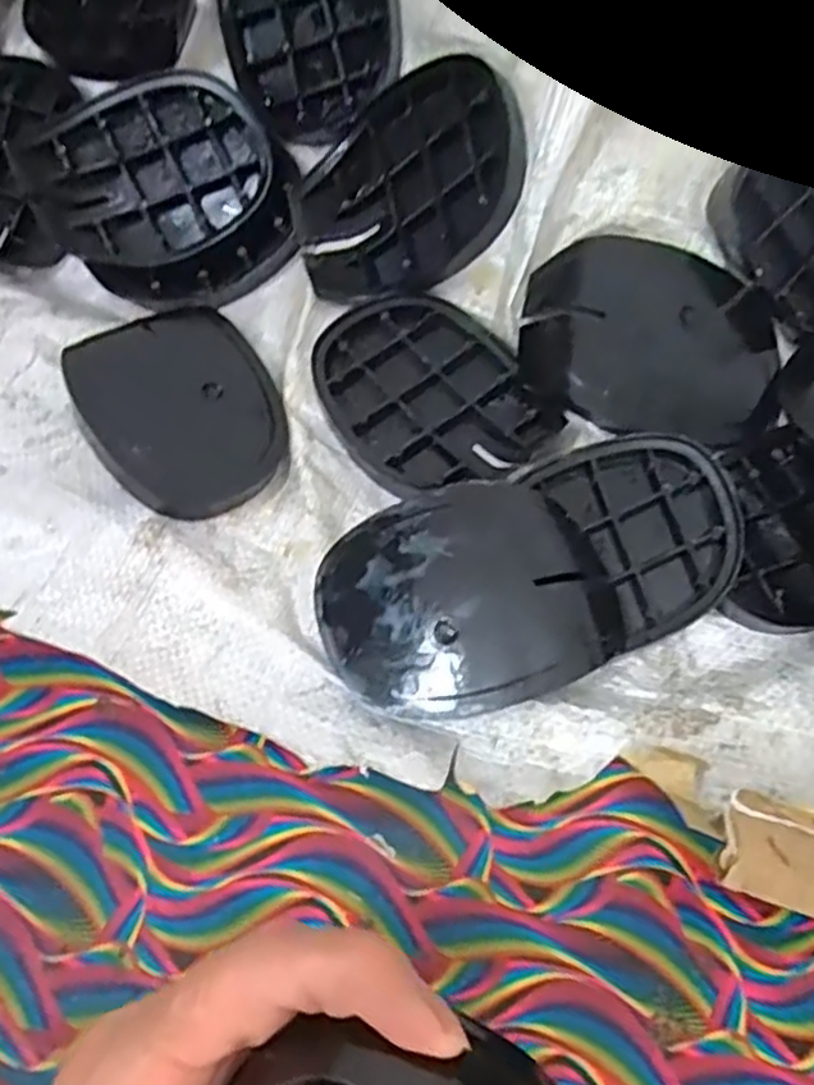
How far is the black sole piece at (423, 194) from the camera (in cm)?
38.7
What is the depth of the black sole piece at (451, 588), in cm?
33.2
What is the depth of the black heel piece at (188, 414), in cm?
37.8
